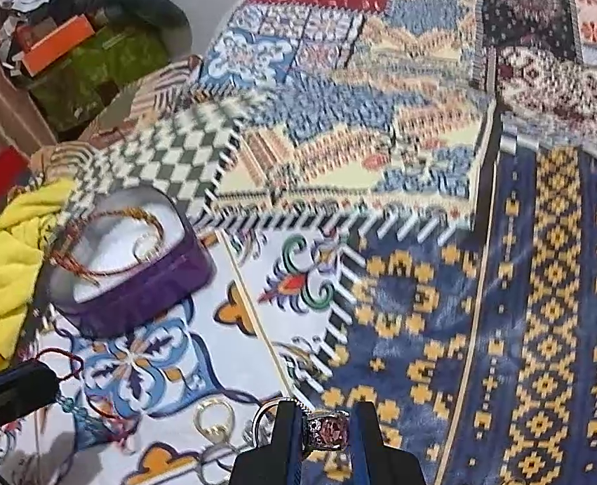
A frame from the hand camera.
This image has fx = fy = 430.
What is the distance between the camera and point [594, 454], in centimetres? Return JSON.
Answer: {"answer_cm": 11.5}
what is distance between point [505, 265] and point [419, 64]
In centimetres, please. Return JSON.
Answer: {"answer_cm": 40.1}
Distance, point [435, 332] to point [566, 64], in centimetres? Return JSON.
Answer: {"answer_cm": 46.7}
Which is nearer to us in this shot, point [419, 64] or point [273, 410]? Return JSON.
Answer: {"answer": "point [273, 410]"}
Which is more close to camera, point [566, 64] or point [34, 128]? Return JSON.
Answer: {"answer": "point [566, 64]"}
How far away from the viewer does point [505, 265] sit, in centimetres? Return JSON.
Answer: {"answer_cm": 18.6}
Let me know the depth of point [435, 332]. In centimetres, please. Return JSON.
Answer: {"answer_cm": 18.7}
